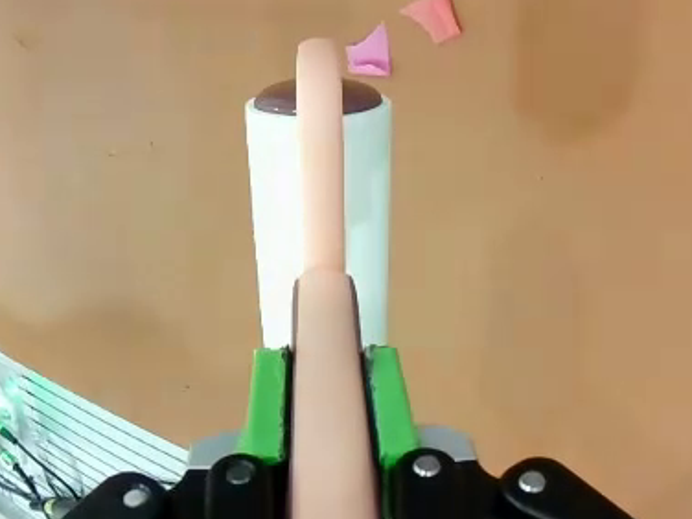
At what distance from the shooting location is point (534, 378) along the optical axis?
1.327ft

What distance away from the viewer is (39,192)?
56.7 cm

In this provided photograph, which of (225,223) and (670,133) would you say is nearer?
(670,133)

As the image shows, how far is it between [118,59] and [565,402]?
394 mm

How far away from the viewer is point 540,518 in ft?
0.338

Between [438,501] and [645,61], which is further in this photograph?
[645,61]

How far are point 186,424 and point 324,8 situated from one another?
1.308 ft

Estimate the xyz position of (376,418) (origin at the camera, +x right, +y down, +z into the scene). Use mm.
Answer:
(6, 33, 134)

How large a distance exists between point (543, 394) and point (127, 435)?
0.618m

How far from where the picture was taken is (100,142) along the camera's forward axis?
1.646ft

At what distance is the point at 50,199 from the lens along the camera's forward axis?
56.2 centimetres

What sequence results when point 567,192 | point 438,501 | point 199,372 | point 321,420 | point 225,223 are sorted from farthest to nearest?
1. point 199,372
2. point 225,223
3. point 567,192
4. point 321,420
5. point 438,501

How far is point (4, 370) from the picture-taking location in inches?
36.49

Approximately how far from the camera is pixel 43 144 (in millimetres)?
538

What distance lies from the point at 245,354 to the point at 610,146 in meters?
0.318

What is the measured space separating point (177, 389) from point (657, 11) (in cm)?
48.4

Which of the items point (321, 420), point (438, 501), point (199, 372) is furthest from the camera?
point (199, 372)

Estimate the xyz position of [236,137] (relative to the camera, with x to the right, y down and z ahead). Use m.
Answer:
(-0.073, -0.082, 0.436)

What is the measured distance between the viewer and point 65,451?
3.097 ft

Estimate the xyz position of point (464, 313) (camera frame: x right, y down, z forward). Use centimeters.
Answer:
(7.4, 3.4, 41.0)

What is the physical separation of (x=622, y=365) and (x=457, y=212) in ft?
0.448

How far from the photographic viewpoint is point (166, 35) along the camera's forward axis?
0.430 metres

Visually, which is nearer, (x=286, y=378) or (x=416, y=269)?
(x=286, y=378)
